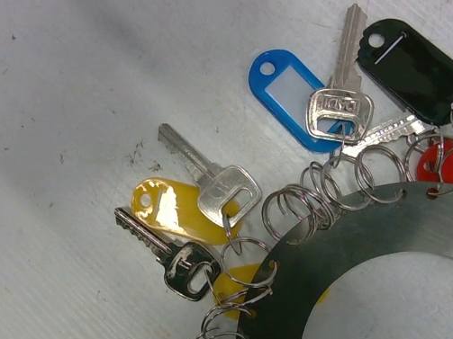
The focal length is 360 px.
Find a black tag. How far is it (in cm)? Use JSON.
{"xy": [406, 63], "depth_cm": 12.3}
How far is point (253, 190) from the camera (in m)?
0.137
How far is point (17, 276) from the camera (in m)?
0.161
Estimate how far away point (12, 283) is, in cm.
16.2
